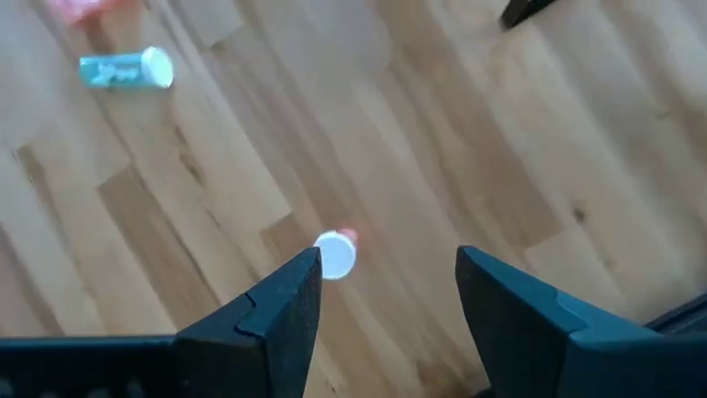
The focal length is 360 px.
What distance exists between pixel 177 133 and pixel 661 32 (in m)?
0.361

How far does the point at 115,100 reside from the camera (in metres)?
0.284

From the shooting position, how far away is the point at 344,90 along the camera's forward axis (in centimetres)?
26.7

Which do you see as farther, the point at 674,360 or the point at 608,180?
the point at 608,180

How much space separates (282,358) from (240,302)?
0.013m

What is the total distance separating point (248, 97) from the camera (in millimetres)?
274

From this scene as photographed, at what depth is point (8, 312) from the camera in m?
0.295

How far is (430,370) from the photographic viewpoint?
26.6cm

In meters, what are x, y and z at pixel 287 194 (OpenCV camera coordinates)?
(-0.056, -0.004, 0.272)

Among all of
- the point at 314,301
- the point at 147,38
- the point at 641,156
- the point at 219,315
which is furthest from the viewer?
the point at 147,38

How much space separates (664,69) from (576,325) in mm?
279

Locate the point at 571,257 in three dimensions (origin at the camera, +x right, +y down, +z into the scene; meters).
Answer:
(0.151, 0.042, 0.256)

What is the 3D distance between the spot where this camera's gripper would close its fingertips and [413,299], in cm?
16.9

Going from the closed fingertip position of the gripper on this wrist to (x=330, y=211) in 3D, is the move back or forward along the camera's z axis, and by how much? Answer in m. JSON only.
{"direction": "forward", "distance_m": 0.161}

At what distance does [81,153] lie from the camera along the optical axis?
0.943 ft

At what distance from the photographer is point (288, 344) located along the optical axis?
7.1 cm

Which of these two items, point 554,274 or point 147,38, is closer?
point 554,274

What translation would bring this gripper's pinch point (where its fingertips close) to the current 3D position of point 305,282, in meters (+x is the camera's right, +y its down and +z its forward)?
(-0.023, 0.000, -0.027)

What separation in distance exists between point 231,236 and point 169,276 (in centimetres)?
6.1

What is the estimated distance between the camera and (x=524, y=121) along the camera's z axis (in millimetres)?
257

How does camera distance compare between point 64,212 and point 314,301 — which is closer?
point 314,301

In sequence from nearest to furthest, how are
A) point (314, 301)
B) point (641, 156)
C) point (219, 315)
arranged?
point (219, 315)
point (314, 301)
point (641, 156)

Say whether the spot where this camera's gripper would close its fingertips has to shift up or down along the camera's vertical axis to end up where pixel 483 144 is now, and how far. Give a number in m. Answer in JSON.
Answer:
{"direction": "up", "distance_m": 0.058}

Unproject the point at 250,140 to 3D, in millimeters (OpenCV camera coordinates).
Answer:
(-85, -44, 274)

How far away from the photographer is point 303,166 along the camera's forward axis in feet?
0.889

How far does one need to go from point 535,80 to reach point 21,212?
1.373 feet

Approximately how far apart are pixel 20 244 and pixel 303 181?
0.802 ft
